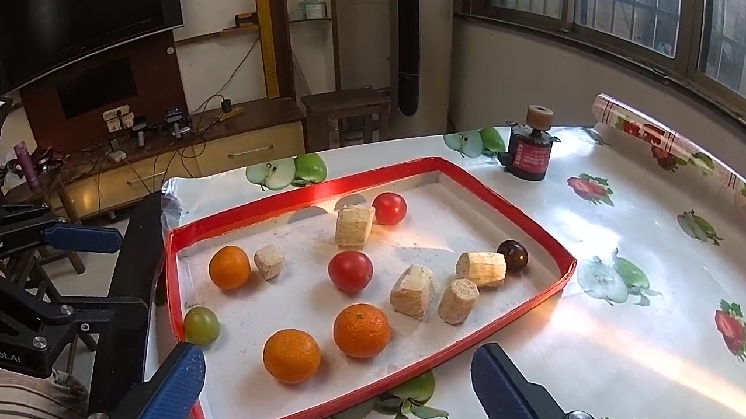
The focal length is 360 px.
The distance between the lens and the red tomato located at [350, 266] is 10 in.
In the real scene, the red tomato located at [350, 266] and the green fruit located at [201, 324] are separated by 5 in, point to point.
